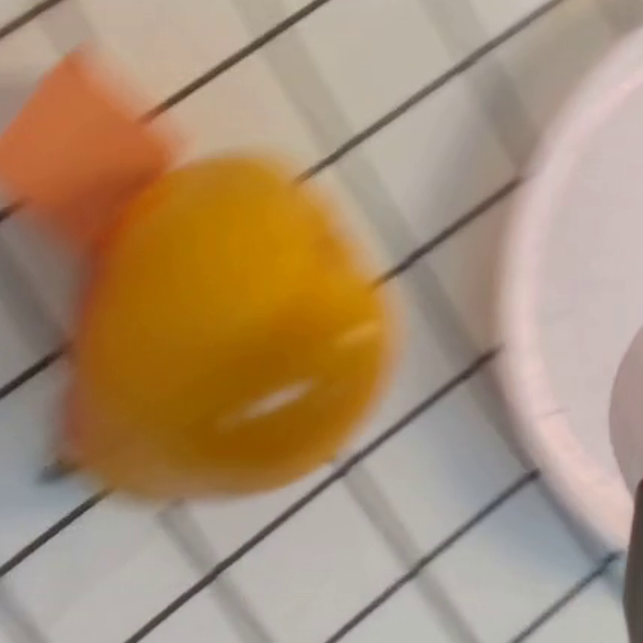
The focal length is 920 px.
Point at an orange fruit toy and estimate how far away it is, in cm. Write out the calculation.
Location: (231, 344)
Endpoints: (197, 163), (239, 493)
Size in the image = sqrt((239 - 197)^2 + (493 - 163)^2) = 333 px
Real size ≈ 8.3 cm
Distance = focal length * real size / size in the image = 920 * 8.3 / 333 = 22.9 cm
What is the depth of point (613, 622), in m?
0.331
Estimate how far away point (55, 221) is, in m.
0.261
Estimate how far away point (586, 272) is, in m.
0.320
